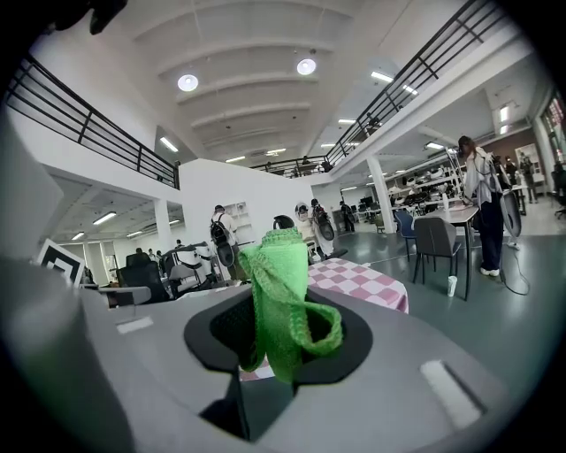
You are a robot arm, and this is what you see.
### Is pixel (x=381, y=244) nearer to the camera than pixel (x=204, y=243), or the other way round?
pixel (x=381, y=244)

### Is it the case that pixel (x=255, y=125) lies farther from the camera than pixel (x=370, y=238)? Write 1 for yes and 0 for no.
1

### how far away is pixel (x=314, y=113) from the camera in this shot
4.68 metres

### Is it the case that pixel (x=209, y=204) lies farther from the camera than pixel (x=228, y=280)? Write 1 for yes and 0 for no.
1

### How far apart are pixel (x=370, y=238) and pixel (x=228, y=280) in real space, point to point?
4.04 metres

